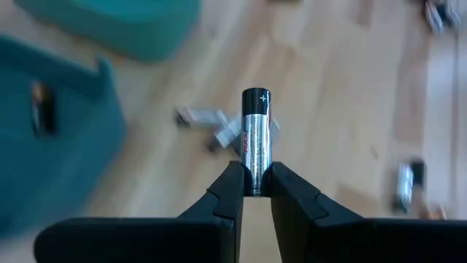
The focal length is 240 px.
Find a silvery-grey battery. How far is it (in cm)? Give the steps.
Position in the image: (257, 117)
Opposite edges: (256, 88), (256, 196)
Apparent size = 196 - 88 = 108 px
Actual size ≈ 4.4 cm
Distance from the camera = focal length * actual size / apparent size = 240 * 4.4 / 108 = 9.8 cm
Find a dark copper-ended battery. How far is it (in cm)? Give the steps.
Position in the image: (41, 93)
Opposite edges: (41, 84), (44, 135)
Apparent size = sqrt((44 - 41)^2 + (135 - 84)^2) = 51 px
Actual size ≈ 4.7 cm
Distance from the camera = focal length * actual size / apparent size = 240 * 4.7 / 51 = 22.1 cm
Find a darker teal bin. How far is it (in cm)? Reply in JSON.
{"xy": [141, 28], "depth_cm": 19.0}
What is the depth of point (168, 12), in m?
0.194
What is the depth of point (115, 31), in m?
0.198
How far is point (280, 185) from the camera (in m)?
0.082
